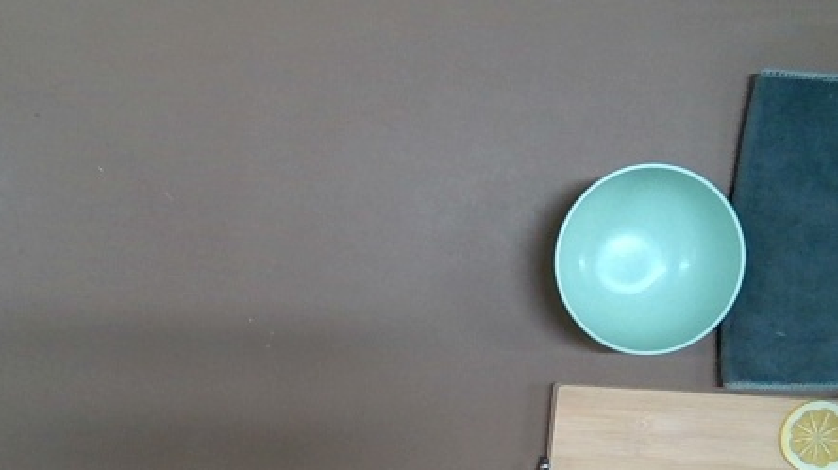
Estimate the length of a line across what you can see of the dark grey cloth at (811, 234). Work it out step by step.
Physical size: about 23.7 cm
Endpoints: (791, 388), (832, 76)
Size in the image = sqrt((832 - 791)^2 + (388 - 76)^2) = 315 px
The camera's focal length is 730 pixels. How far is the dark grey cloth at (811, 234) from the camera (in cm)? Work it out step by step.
Distance from the camera = focal length * physical size / size in the image = 730 * 23.7 / 315 = 54.9 cm
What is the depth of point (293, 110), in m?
0.55
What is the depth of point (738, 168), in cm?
54.9
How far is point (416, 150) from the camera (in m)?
0.56
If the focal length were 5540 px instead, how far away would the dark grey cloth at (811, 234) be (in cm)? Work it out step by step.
Distance from the camera = focal length * physical size / size in the image = 5540 * 23.7 / 315 = 416.8 cm
